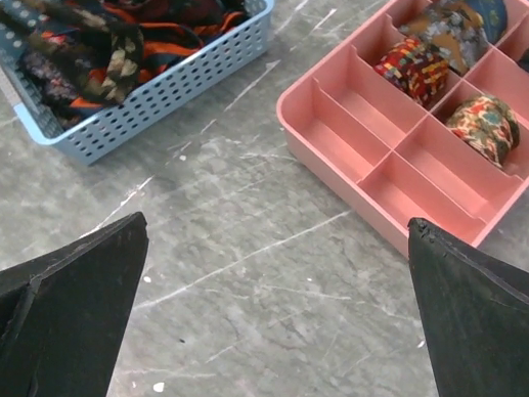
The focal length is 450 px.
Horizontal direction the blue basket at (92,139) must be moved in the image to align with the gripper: right.
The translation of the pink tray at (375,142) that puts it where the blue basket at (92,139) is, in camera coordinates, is 30.3 cm left, 0.4 cm up and 0.8 cm forward.
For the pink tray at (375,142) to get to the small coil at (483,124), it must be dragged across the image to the right.
